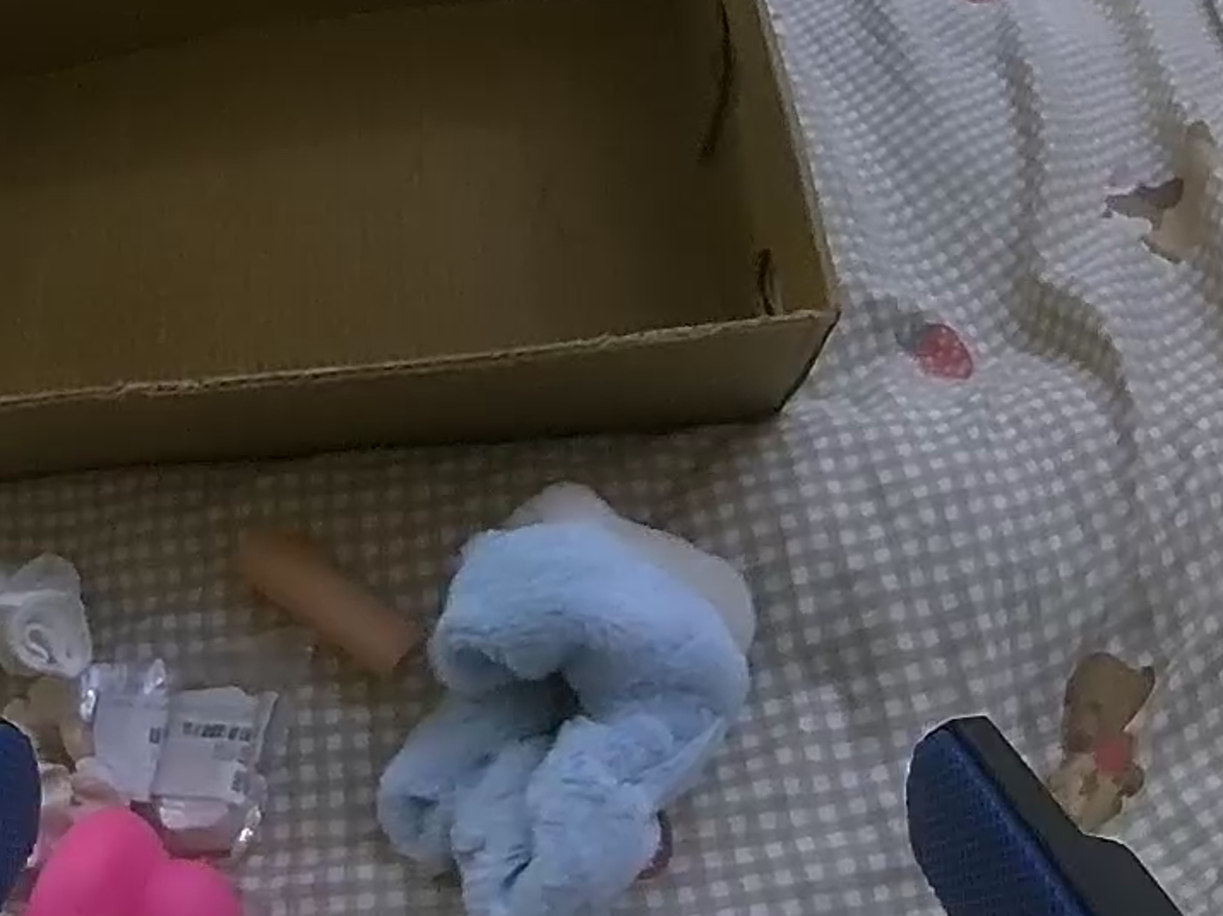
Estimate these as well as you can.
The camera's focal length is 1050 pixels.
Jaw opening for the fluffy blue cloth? 6.1 cm
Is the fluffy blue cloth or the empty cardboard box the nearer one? the fluffy blue cloth
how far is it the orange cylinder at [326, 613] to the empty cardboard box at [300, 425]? 4.8 cm
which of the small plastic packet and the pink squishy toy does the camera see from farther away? the small plastic packet
